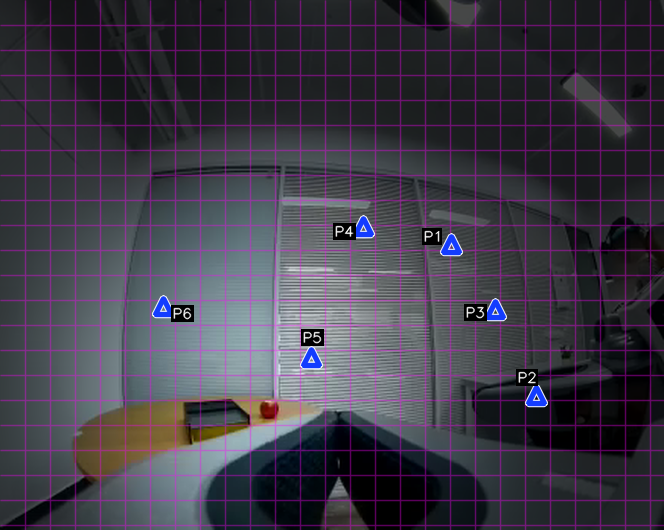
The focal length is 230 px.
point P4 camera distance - 173 cm.
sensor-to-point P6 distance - 135 cm.
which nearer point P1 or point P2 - Point P2.
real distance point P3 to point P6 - 258 cm.
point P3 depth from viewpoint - 170 cm.
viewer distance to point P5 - 138 cm.
